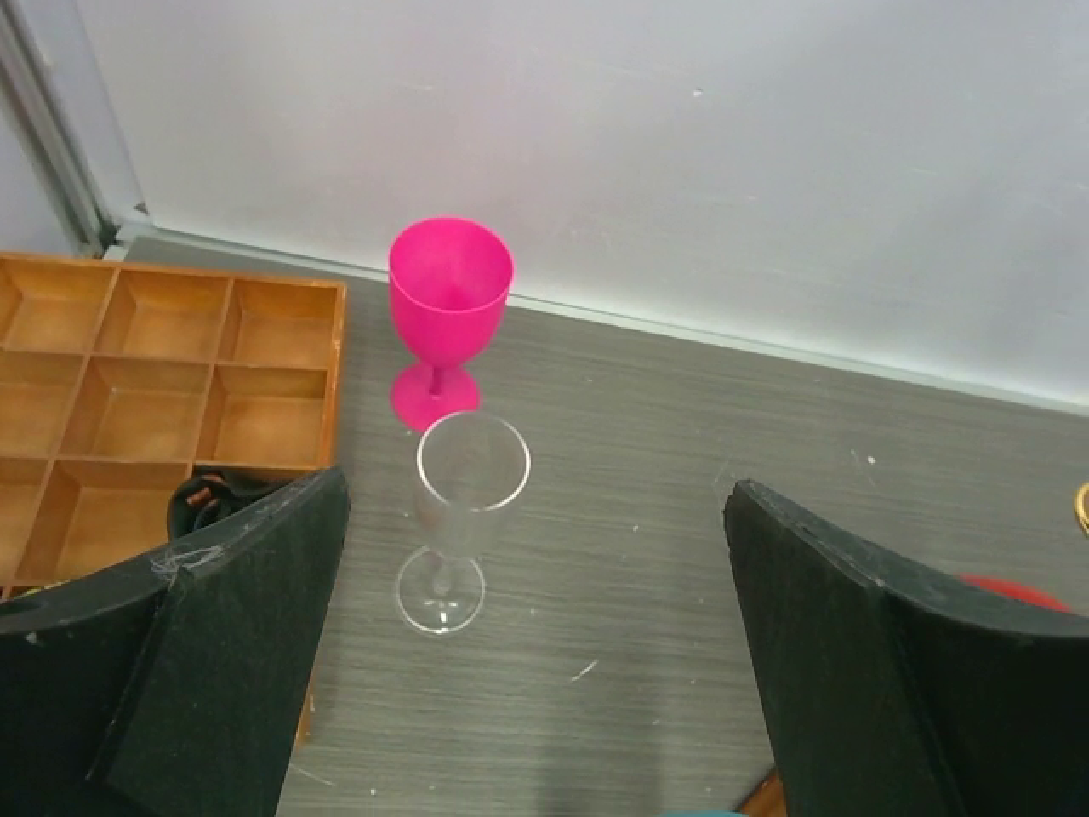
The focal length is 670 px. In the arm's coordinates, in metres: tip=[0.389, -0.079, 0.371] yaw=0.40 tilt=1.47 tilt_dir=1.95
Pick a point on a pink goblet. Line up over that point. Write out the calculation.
Pink goblet: at (451, 268)
Spot straight below the gripper: (425, 725)
Gap right in the picture ≈ -0.018 m, after correcting for the viewing angle (in raw pixels, the point is right of the landing spot)
Gap up in the picture ≈ 0.289 m
Picture right, in the arm's axes = (cos(yaw), sin(yaw)) = (cos(0.40), sin(0.40)) = (0.921, 0.389)
Picture up, in the arm's axes = (-sin(yaw), cos(yaw)) = (-0.389, 0.921)
Move = gap right × picture right + gap up × picture up = -0.018 × (0.921, 0.389) + 0.289 × (-0.389, 0.921) = (-0.129, 0.259) m
Target = tip + move = (0.389, -0.079) + (-0.129, 0.259) = (0.260, 0.180) m
Length of the move = √((-0.129)² + 0.259²) = 0.289 m
Lined up to begin with (within 0.02 m)? 0.289 ≥ 0.02, so no
